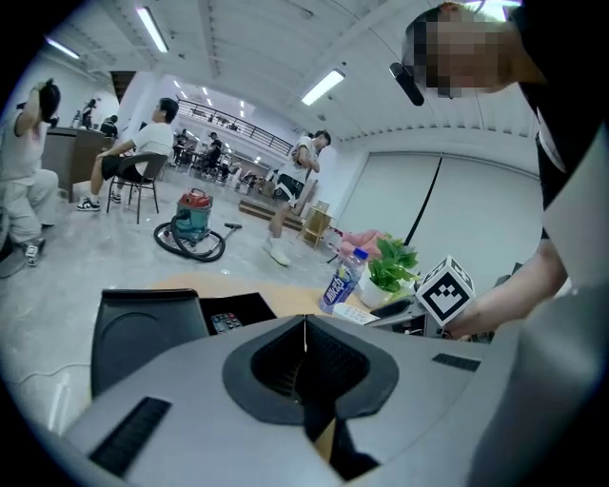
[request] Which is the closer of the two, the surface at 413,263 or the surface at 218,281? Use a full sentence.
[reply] When the surface at 413,263 and the surface at 218,281 are compared by distance to the camera, the closer is the surface at 218,281.
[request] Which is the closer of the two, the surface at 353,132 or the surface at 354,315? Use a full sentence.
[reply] When the surface at 353,132 and the surface at 354,315 are compared by distance to the camera, the closer is the surface at 354,315.
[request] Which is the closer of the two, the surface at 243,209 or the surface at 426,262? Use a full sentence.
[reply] When the surface at 243,209 and the surface at 426,262 are compared by distance to the camera, the closer is the surface at 426,262.
